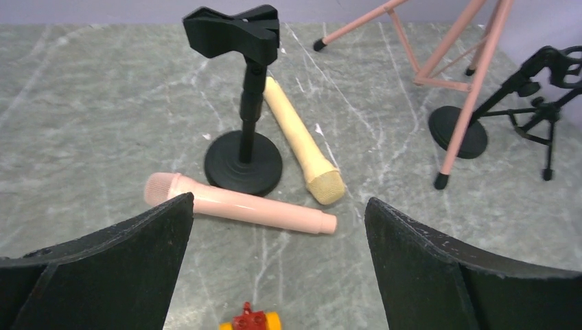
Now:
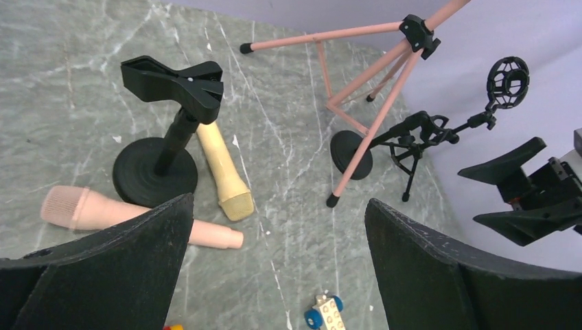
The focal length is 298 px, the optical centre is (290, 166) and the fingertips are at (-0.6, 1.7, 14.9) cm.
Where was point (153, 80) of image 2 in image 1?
[211, 29]
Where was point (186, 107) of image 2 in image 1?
[246, 53]
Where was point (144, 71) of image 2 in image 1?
[200, 17]
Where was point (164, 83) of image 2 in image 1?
[222, 29]
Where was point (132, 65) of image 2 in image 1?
[191, 17]
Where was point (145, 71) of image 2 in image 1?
[201, 18]
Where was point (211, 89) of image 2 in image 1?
[267, 26]
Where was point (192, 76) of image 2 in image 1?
[247, 17]
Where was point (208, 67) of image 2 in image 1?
[263, 10]
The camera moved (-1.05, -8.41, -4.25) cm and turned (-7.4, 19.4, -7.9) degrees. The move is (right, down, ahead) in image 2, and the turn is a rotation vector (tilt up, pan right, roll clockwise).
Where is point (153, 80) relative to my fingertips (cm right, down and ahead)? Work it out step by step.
Same point in image 1: (211, 29)
Lens distortion: small
With the camera's turn undone = (211, 29) rotated by (7.4, -19.4, 7.9) degrees = (104, -69)
Disparity in y = -69 - 80 = -149 px
Pixels from centre = -69 - 166 = -235 px
Depth = (focal length × move down - pixels from centre × move ahead) / disparity = (298 × (-8.41) - (-235) × (-4.25)) / (-149) = (-2506.18 - 998.75) / (-149) = -3504.93 / (-149) = 23.5 cm
Right of the camera ≈ -11.0 cm
Down from the camera ≈ -6.9 cm
Offset = (right, down, depth) - fingertips = (-11.0, -6.9, 23.5) - (-0.6, 1.7, 14.9) = (-10.4, -8.6, 8.6) cm
Is that point where the fingertips would close? no
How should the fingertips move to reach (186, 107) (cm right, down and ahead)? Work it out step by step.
Same point in image 1: (246, 53)
Lens distortion: small
With the camera's turn undone = (246, 53) rotated by (7.4, -19.4, 7.9) degrees = (149, -24)
Disparity in y = -24 - 107 = -131 px
Pixels from centre = -24 - 166 = -190 px
Depth = (focal length × move down - pixels from centre × move ahead) / disparity = (298 × (-8.41) - (-190) × (-4.25)) / (-131) = (-2506.18 - 807.5) / (-131) = -3313.68 / (-131) = 25.3 cm
Right of the camera = (x - centre x) × depth / focal length = (186 - 290) × 25.3 / 298 = -8.8 cm
Down from the camera = (y - centre y) × depth / focal length = (107 - 166) × 25.3 / 298 = -5.0 cm
Offset = (right, down, depth) - fingertips = (-8.8, -5.0, 25.3) - (-0.6, 1.7, 14.9) = (-8.2, -6.7, 10.4) cm
Is that point where the fingertips would close? no
